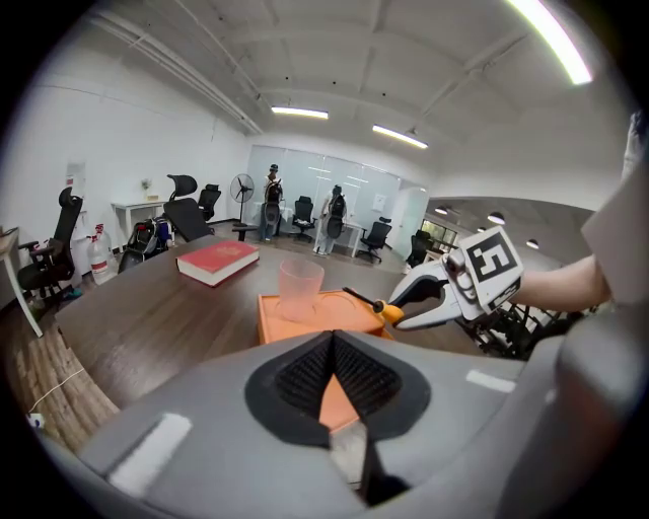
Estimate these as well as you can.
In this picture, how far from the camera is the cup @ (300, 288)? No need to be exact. 0.2 m
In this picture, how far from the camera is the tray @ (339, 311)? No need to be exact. 0.3 m
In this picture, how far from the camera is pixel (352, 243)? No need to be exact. 4.3 m
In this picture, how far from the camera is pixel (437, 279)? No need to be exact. 0.2 m
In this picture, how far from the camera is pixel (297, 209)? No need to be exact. 3.9 m
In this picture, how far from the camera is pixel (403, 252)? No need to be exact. 4.8 m
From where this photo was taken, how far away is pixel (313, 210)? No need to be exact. 4.1 m
